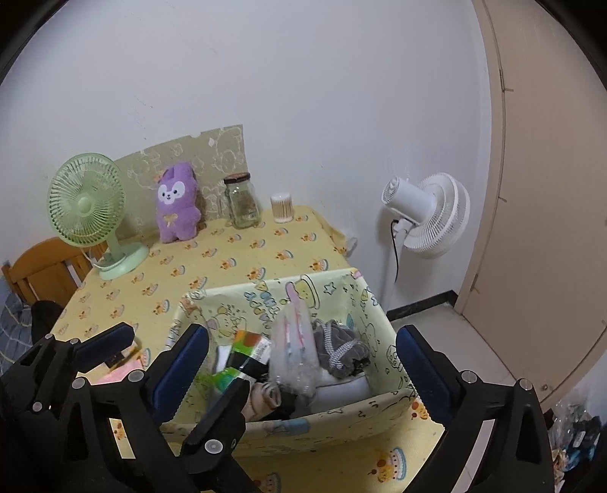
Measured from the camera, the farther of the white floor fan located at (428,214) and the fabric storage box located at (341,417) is the white floor fan.
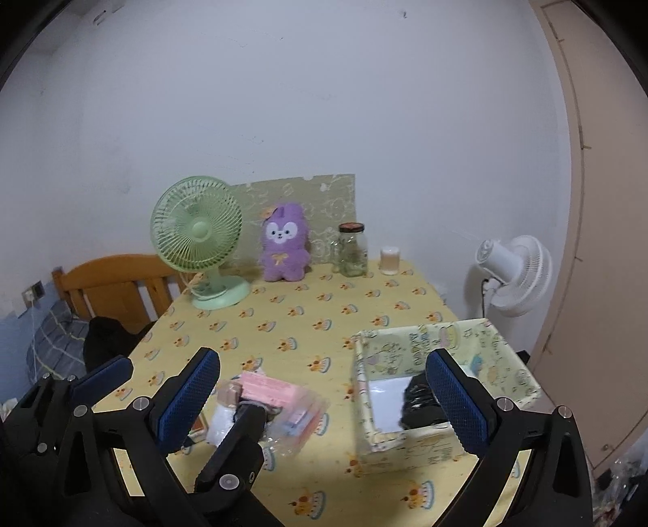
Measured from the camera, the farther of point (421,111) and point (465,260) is point (465,260).
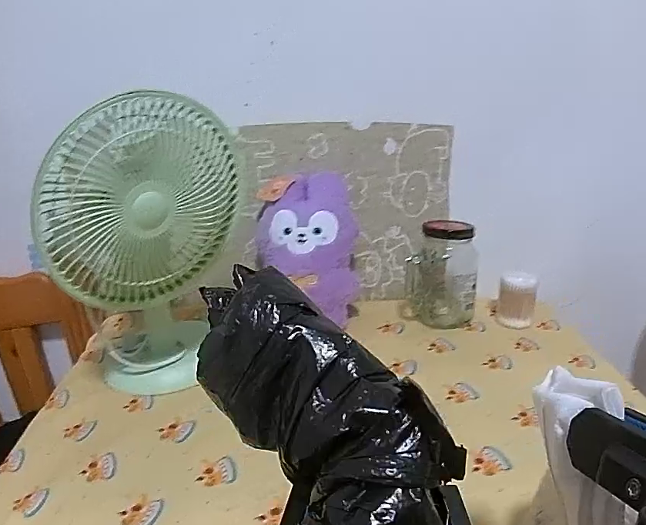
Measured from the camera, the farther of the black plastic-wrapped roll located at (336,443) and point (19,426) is point (19,426).
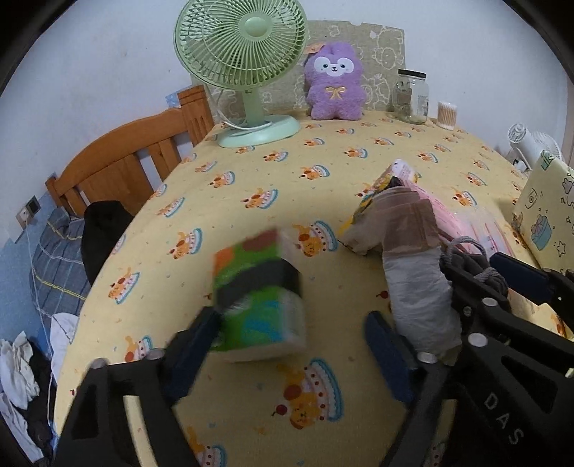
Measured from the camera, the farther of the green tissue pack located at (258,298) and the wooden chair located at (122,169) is the wooden chair.
